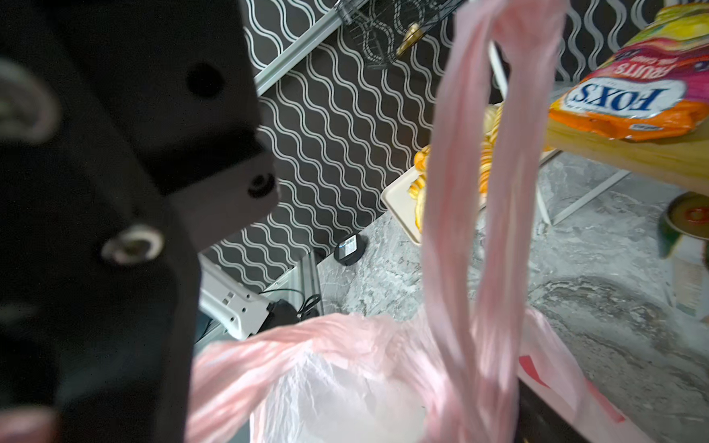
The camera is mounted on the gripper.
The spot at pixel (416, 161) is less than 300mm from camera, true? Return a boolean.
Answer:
False
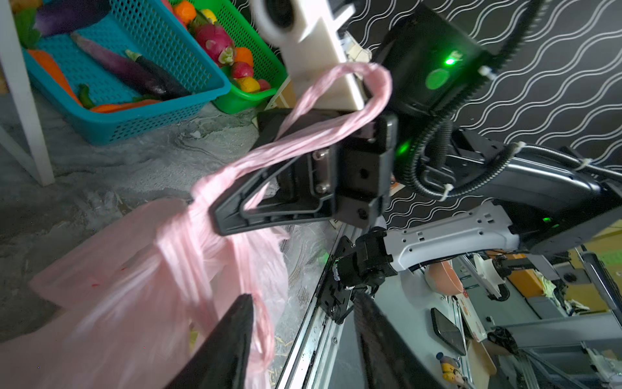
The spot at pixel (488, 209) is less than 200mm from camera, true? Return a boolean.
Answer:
False
